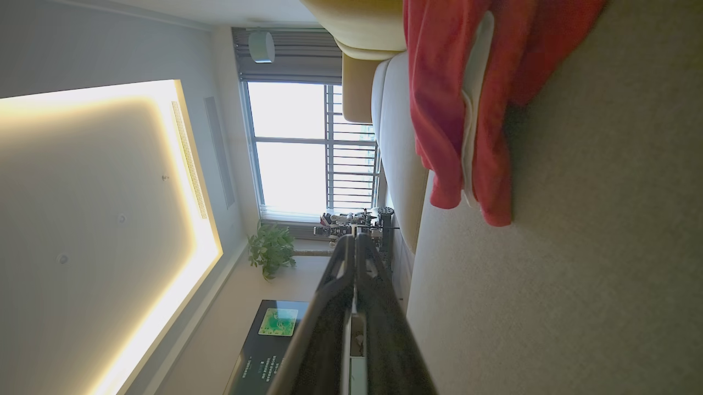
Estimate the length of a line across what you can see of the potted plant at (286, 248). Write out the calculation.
Actual size ≈ 69.1 cm
Opposite edges: (277, 225), (294, 267)
Apparent size = √((294 - 277)² + (267 - 225)²) = 45 px
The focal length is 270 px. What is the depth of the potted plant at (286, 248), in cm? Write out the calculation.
Distance from the camera = focal length · actual size / apparent size = 270 · 69.1 / 45 = 414.6 cm
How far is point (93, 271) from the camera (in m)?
1.975
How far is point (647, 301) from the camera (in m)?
0.111
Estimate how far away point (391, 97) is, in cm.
111.0
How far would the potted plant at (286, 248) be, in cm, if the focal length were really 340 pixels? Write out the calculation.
Distance from the camera = focal length · actual size / apparent size = 340 · 69.1 / 45 = 522.1 cm
